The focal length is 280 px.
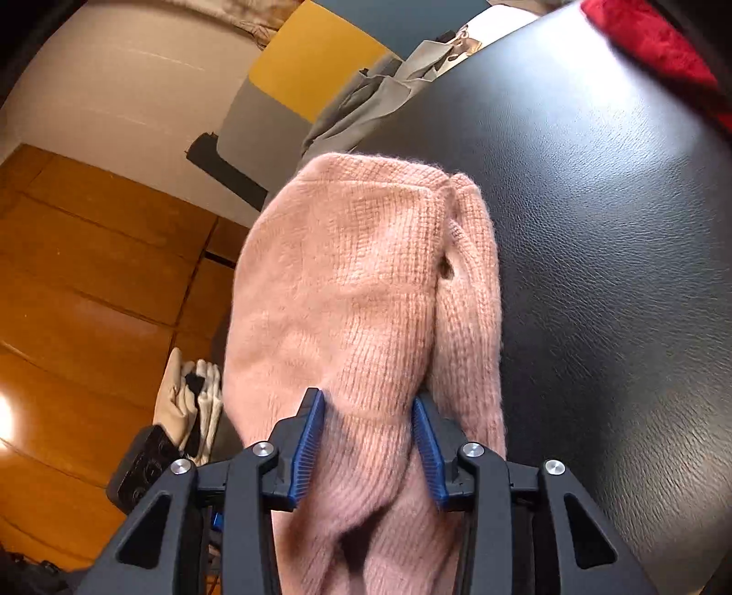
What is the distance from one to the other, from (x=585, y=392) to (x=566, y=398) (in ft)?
0.034

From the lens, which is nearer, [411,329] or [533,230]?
[411,329]

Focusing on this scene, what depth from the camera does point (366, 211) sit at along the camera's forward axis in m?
0.141

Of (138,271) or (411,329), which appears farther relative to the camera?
(138,271)

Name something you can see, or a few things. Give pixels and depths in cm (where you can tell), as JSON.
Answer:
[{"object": "sweater", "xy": [357, 283]}, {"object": "red garment", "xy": [654, 41]}, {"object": "grey garment", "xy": [379, 96], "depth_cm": 60.4}]

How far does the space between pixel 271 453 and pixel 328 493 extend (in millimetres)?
39

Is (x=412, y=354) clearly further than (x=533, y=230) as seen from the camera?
No

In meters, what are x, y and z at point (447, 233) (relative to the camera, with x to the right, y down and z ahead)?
(0.038, -0.040, 0.123)

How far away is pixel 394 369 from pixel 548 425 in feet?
0.274

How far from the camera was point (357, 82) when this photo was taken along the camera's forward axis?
58.2cm

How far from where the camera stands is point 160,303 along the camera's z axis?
105.8 centimetres

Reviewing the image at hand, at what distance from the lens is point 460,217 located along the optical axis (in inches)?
5.20

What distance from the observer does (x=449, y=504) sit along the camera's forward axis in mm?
64

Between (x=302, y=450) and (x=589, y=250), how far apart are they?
0.164 metres

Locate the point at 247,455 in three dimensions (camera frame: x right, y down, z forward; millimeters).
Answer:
(-35, 41, 72)

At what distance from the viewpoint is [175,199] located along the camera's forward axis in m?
1.252

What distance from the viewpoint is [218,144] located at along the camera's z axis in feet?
2.988

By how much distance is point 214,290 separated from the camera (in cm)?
126.9
